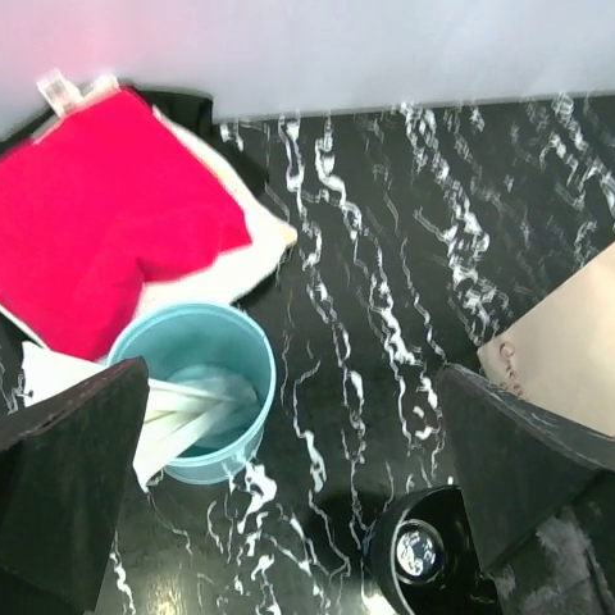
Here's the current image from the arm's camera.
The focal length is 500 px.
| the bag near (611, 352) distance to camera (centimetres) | 33.5 |
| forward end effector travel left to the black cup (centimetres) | 2.9 |
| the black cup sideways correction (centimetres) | right 9.2 |
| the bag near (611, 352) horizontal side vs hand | right |
